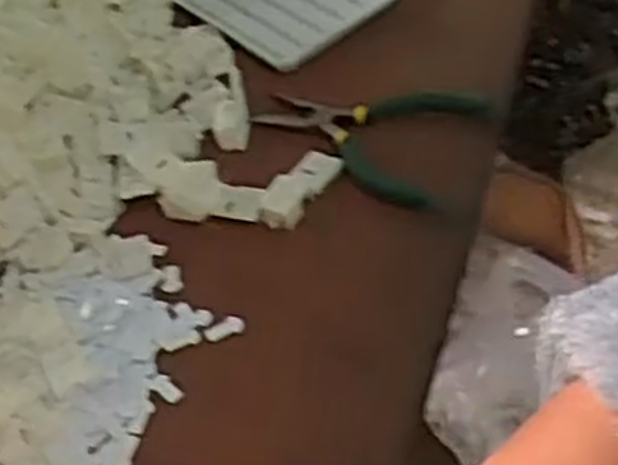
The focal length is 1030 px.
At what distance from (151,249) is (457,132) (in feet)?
0.565

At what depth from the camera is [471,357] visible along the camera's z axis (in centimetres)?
92.6

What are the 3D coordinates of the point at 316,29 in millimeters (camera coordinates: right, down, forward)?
(4, -123, 639)

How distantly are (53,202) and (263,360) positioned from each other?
150 mm

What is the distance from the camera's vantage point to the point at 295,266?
513 mm

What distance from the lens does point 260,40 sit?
2.146 ft

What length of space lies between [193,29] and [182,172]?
142 mm

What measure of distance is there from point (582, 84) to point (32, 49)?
0.638 m

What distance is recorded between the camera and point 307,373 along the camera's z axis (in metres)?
0.471

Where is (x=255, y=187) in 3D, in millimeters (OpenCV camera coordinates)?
(-28, -23, 540)

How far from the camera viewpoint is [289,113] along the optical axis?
592 mm

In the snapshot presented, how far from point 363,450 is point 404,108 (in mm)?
216

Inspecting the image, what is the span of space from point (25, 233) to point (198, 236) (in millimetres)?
91

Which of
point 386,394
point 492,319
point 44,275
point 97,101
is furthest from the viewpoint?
point 492,319

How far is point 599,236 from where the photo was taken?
5.081ft

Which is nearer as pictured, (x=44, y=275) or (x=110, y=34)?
(x=44, y=275)

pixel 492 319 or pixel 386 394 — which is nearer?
pixel 386 394

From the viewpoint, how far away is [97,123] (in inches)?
23.05

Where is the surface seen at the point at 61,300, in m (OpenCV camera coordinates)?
(-0.122, 0.033, 0.498)

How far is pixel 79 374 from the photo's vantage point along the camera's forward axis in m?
0.464

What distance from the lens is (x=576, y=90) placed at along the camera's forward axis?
1.076 meters

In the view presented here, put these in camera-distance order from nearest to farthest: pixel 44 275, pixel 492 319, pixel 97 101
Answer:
pixel 44 275 → pixel 97 101 → pixel 492 319

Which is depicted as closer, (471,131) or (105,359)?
(105,359)
